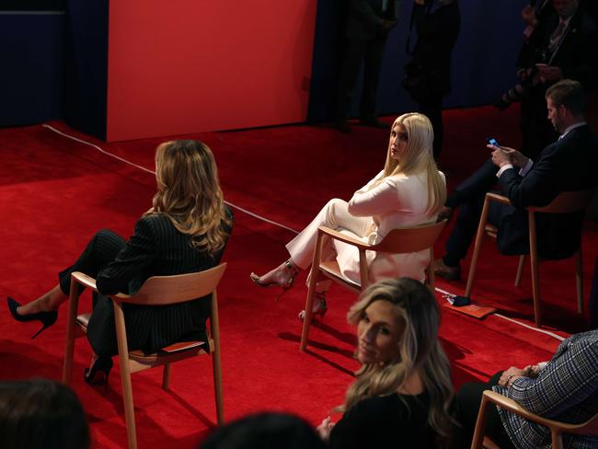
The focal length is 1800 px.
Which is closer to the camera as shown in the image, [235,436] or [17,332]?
[235,436]

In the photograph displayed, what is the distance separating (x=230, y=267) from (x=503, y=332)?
1961 millimetres

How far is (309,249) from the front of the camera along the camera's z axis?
9.55m

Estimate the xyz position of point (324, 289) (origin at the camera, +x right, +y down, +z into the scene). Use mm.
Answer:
(139, 357, 9922)

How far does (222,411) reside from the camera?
24.9 ft

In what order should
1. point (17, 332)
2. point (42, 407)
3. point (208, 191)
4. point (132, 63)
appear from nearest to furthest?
point (42, 407) → point (208, 191) → point (17, 332) → point (132, 63)

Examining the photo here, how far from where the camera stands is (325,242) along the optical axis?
373 inches

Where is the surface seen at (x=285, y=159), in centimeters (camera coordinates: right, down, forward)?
(-12, -59, 1636)

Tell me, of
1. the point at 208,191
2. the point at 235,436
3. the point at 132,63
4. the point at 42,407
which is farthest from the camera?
the point at 132,63

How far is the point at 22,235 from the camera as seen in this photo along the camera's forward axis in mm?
11422

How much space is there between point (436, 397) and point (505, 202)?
531 cm

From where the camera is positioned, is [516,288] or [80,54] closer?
[516,288]

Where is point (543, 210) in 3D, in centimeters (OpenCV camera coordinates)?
(136, -8, 1000)

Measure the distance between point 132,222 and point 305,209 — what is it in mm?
1927

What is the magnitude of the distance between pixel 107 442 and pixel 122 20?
855 centimetres

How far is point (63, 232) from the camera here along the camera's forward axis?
11672 millimetres

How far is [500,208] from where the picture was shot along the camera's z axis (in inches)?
420

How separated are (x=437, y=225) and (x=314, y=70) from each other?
10196 millimetres

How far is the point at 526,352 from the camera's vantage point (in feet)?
31.6

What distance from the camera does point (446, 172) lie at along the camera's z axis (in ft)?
55.6

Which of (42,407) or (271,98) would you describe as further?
(271,98)

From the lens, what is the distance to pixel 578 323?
34.7 feet

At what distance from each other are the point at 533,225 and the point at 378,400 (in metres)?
5.20
